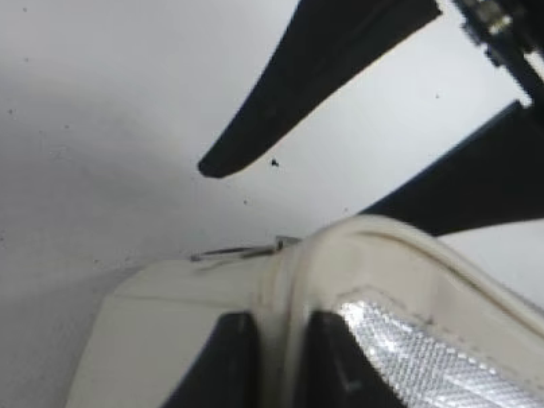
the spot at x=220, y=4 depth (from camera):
10.9 inches.
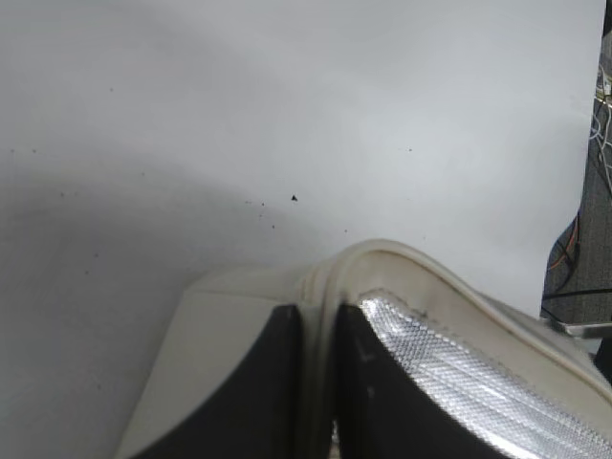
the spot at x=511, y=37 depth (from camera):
14.5 inches.
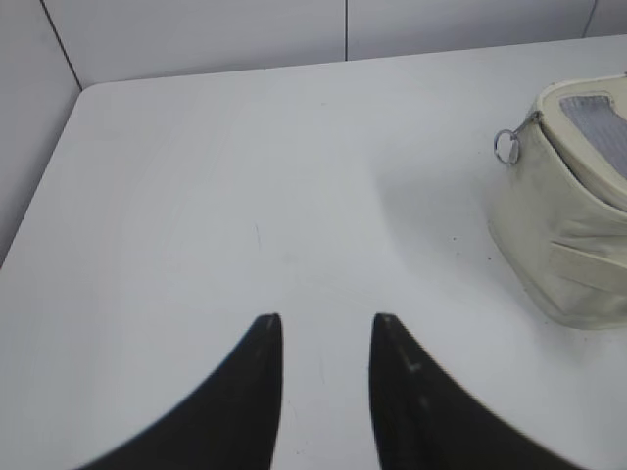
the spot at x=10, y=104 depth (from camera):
21.6 inches.
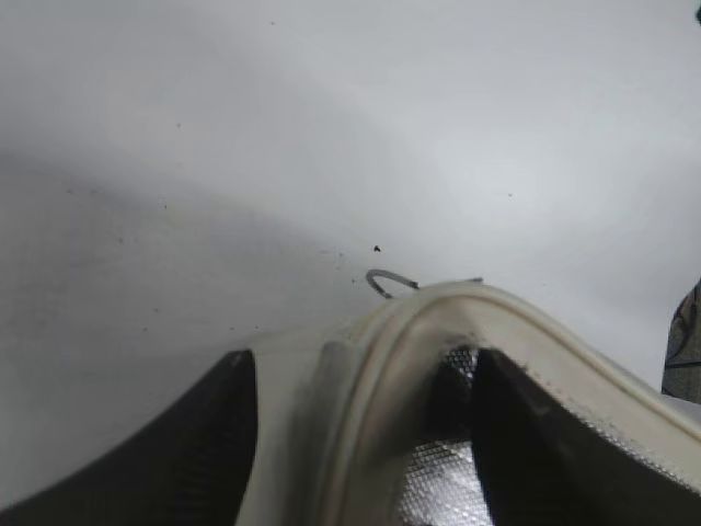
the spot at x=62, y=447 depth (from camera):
8.3 inches.
